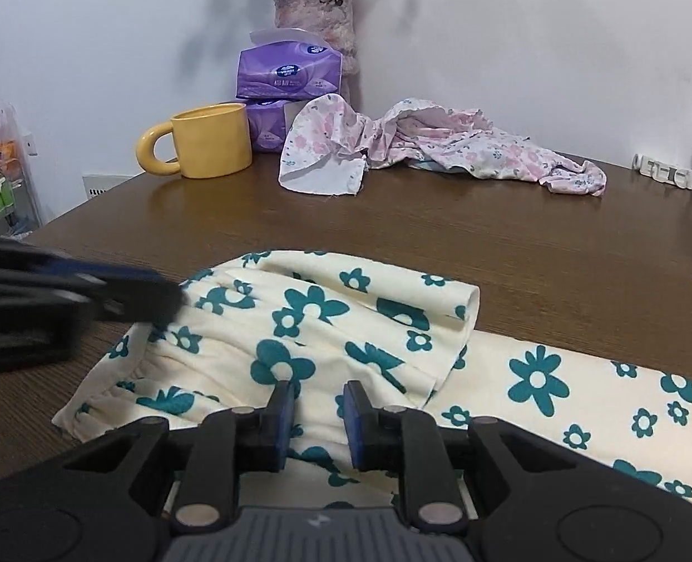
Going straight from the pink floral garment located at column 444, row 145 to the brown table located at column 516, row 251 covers 209 mm.
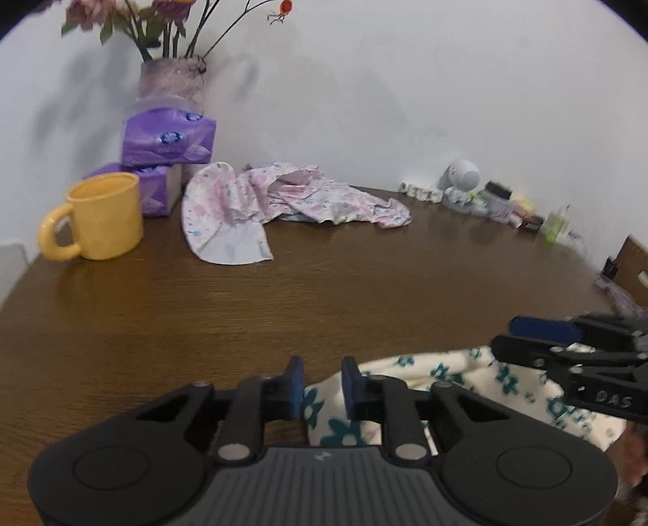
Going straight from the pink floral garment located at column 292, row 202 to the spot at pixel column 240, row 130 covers 270 mm.
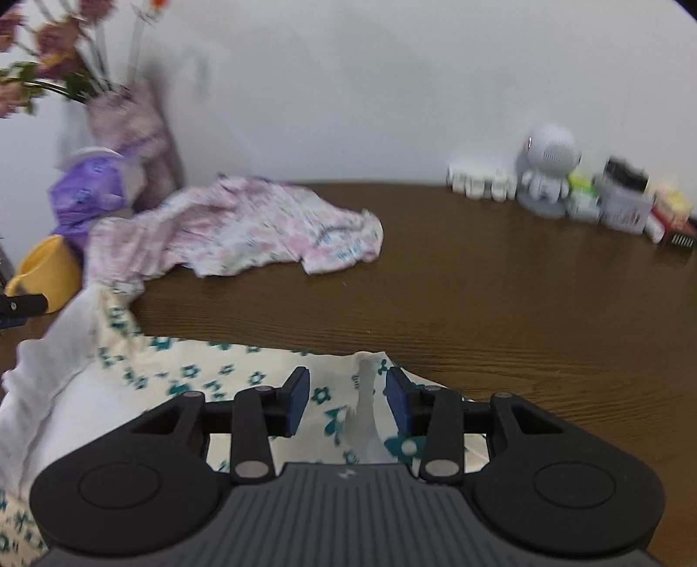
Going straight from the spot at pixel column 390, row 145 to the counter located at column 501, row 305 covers 312 mm.
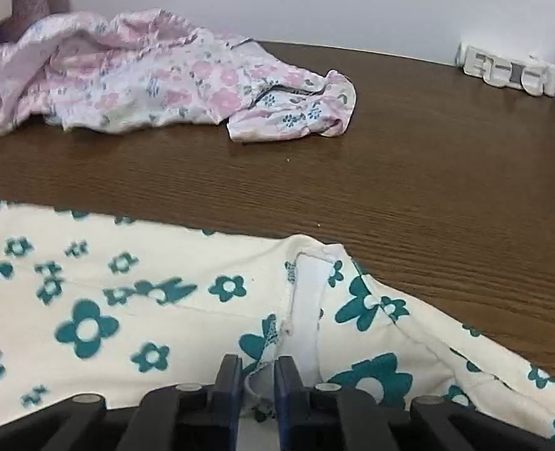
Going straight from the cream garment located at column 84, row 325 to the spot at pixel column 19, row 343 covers 31 mm.
